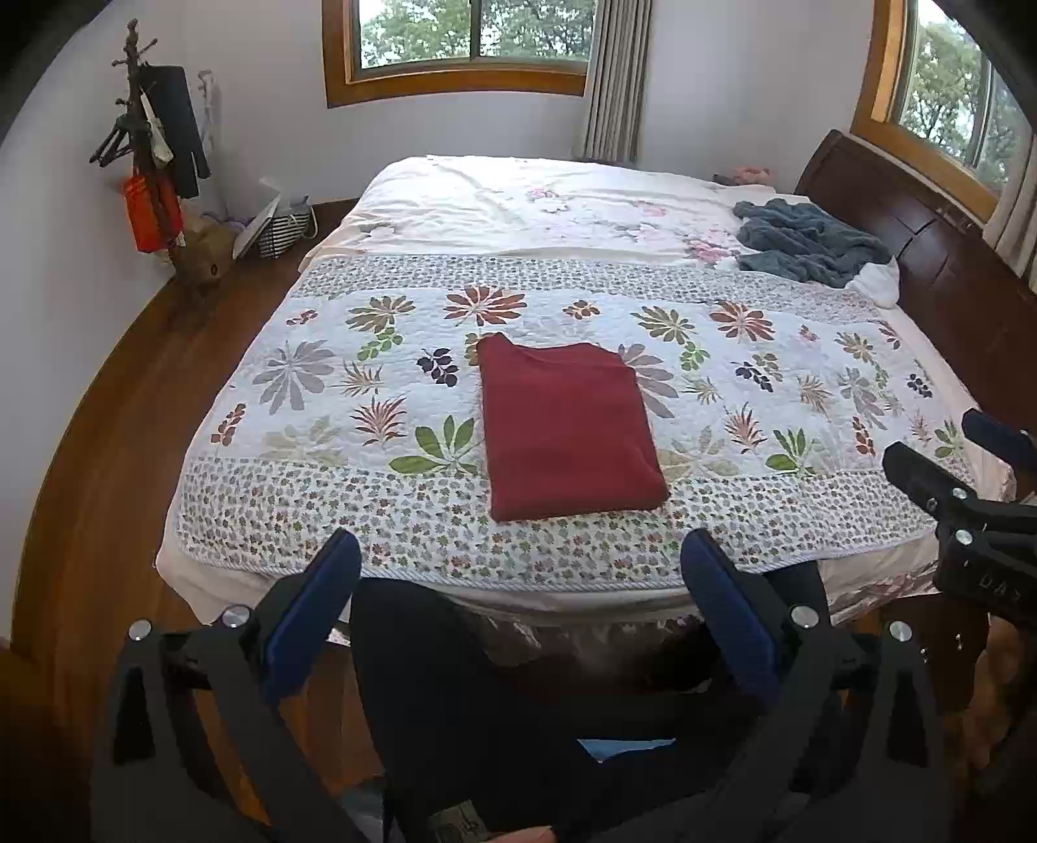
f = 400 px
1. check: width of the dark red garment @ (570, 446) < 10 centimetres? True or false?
False
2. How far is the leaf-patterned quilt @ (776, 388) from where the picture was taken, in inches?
Roughly 26.1 inches
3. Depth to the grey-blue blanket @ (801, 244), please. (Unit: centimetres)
Roughly 101.2 centimetres
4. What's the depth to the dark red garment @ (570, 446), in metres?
Roughly 0.557 metres
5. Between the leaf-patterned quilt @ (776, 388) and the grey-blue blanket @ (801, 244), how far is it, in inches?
Roughly 31.6 inches
